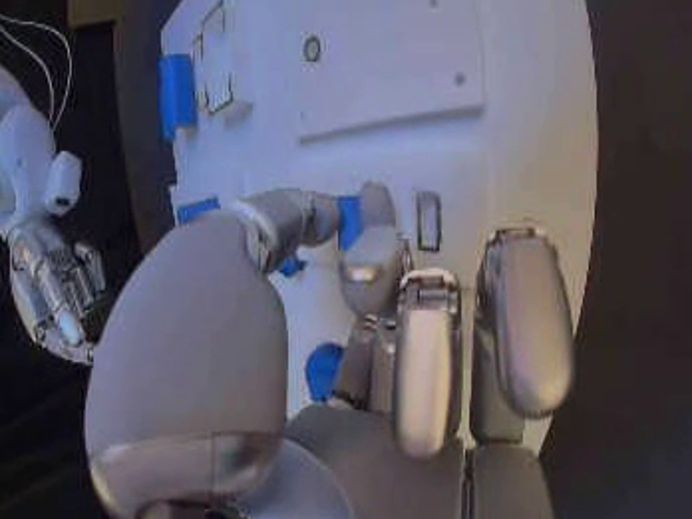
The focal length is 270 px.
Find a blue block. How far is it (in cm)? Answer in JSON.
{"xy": [177, 96], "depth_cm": 22.6}
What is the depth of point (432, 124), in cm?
11.8
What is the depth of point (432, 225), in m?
0.125
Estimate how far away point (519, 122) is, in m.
0.091
